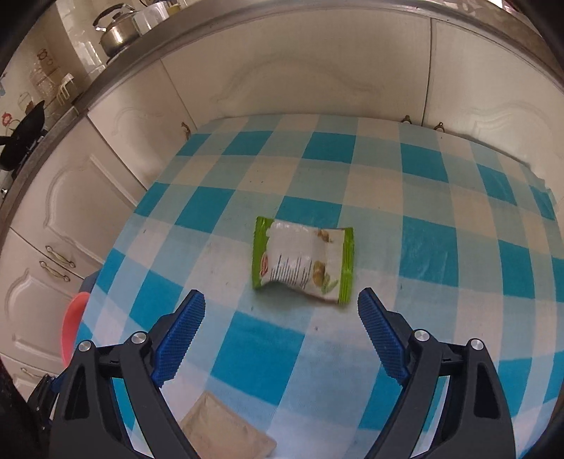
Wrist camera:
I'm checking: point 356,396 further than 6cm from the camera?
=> yes
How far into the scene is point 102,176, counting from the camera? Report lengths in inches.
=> approx. 20.0in
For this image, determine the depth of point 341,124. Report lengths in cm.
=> approx. 25.5cm
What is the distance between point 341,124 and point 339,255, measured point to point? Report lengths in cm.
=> approx. 19.1cm
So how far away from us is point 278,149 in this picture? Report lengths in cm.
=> approx. 24.9cm
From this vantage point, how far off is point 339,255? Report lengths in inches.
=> approx. 6.1in
